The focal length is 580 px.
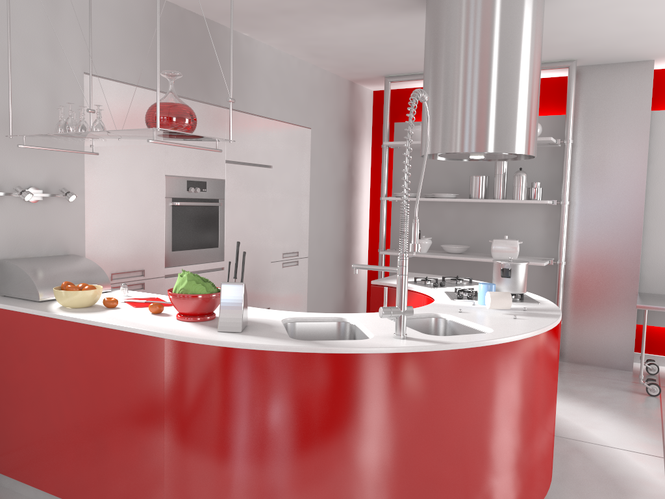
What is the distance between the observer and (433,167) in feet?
18.8

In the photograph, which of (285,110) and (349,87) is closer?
(285,110)

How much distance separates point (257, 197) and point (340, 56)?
1.41 metres

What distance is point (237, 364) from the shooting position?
1.99 metres

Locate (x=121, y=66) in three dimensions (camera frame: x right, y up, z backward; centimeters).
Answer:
(-122, 105, -332)

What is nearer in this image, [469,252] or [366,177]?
[469,252]

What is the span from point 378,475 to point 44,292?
5.64 feet

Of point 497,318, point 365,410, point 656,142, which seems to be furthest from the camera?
point 656,142

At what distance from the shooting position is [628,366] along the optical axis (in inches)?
194

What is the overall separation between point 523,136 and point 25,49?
2545 mm

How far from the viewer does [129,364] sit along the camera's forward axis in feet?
7.19

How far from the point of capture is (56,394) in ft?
7.92

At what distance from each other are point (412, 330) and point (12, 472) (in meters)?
1.92

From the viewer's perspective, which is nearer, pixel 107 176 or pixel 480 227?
pixel 107 176

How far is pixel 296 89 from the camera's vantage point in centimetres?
496

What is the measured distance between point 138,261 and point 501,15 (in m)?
2.48

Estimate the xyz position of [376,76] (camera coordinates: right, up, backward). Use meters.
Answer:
(0.43, 1.68, -5.61)

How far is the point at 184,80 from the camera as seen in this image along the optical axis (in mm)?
3779

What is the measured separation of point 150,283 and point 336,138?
2669 mm

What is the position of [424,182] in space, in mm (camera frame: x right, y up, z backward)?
(921, 667, -5772)

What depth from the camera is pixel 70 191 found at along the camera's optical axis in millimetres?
3082

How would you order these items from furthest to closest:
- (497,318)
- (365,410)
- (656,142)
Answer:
1. (656,142)
2. (497,318)
3. (365,410)

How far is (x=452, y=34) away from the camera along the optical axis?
303cm
